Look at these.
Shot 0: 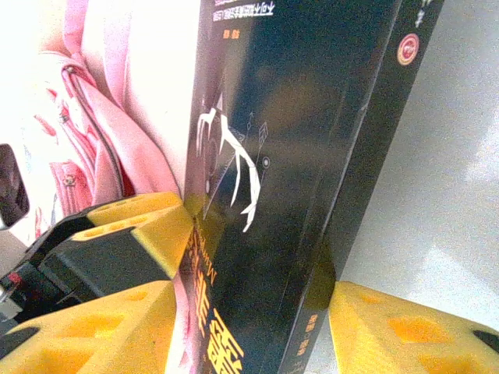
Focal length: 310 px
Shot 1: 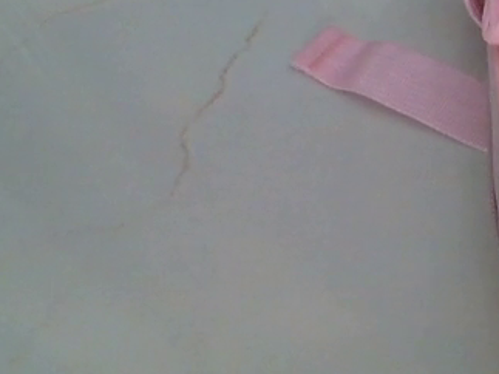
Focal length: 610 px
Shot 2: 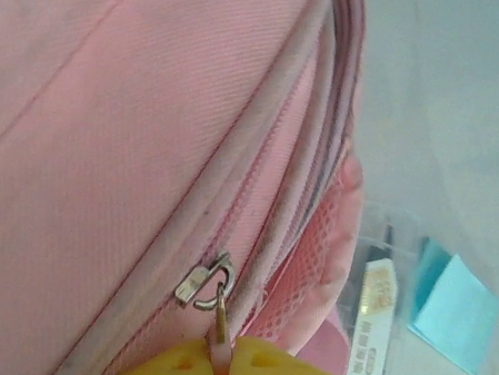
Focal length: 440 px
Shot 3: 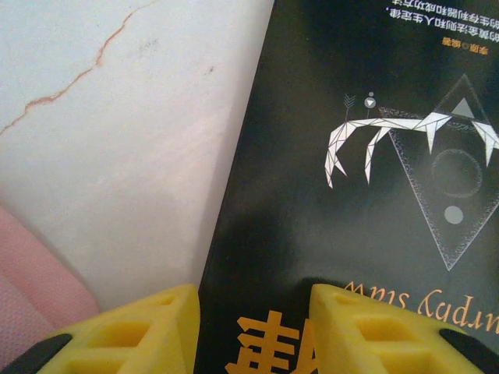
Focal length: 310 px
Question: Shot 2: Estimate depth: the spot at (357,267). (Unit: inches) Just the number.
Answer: 9

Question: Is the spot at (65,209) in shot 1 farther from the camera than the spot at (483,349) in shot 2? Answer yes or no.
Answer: no

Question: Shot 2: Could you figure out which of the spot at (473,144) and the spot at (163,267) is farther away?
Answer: spot at (473,144)

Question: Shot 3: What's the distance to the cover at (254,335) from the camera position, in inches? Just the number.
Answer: 4

